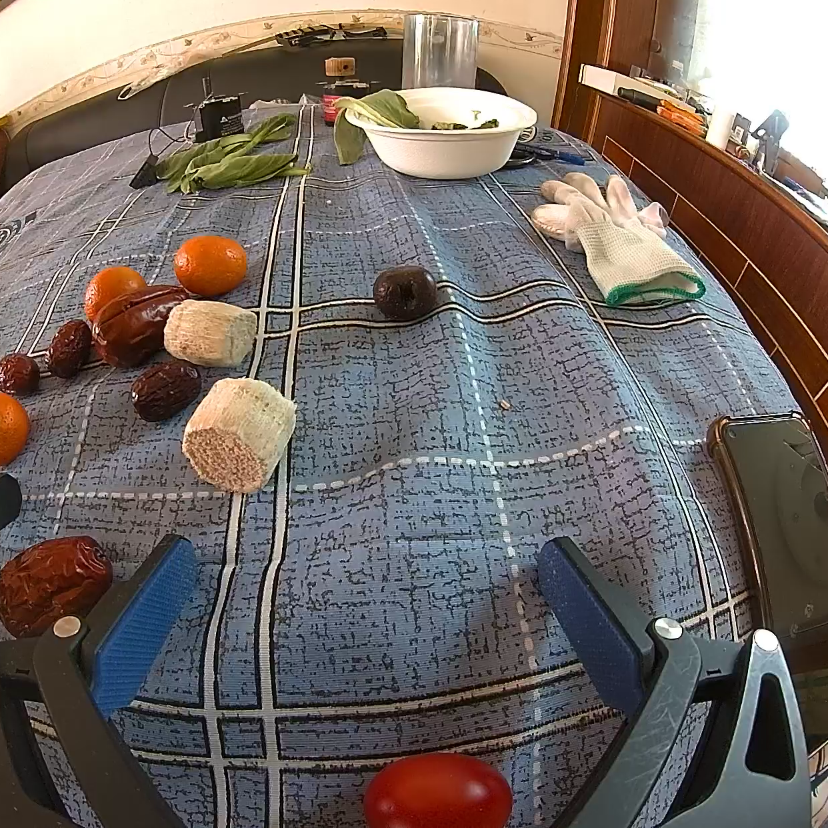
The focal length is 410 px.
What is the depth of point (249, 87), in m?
0.877
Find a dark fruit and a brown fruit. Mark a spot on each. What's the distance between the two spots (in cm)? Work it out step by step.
Dark fruit: pixel (405, 293), depth ≈ 16.1 cm
Brown fruit: pixel (68, 351), depth ≈ 14.9 cm
Offset across the image ≈ 15.3 cm
Depth offset = 16.1 - 14.9 = 1.2 cm
Straight-line distance = √(offset across the image² + depth offset²) = √(15.3² + 1.2²) = 15.3 cm
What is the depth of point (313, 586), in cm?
10.5
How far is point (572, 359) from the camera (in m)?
0.149
